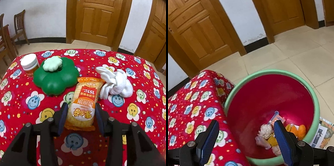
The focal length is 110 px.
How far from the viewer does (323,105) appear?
2.177ft

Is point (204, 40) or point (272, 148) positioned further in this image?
point (204, 40)

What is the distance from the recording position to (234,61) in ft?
5.046

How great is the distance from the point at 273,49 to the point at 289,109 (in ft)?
3.831

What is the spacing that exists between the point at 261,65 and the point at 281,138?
47.58 inches

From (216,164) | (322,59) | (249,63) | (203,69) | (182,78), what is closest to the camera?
(216,164)

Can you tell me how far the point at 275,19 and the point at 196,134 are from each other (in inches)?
70.47

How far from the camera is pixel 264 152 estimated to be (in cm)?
35.5

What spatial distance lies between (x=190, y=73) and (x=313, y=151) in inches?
71.35

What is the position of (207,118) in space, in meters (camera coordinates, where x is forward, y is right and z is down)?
(0.234, -0.102, 0.081)

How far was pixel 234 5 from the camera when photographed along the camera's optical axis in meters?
1.082

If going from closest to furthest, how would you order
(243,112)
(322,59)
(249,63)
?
(243,112)
(322,59)
(249,63)

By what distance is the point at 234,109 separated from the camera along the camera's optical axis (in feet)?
1.048

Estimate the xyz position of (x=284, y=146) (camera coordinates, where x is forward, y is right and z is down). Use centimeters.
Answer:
(7.4, 2.7, 5.0)

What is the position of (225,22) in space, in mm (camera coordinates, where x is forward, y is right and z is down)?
(1203, -313, -768)

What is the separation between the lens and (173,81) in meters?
1.539

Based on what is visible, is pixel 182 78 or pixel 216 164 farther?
pixel 182 78

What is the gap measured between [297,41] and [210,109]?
4.866ft

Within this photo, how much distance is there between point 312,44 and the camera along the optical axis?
120.9cm

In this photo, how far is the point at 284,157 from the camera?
2.72 inches

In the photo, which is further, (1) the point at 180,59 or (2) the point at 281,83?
(1) the point at 180,59

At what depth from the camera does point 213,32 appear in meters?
1.428

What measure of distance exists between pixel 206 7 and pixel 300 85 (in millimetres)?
1568
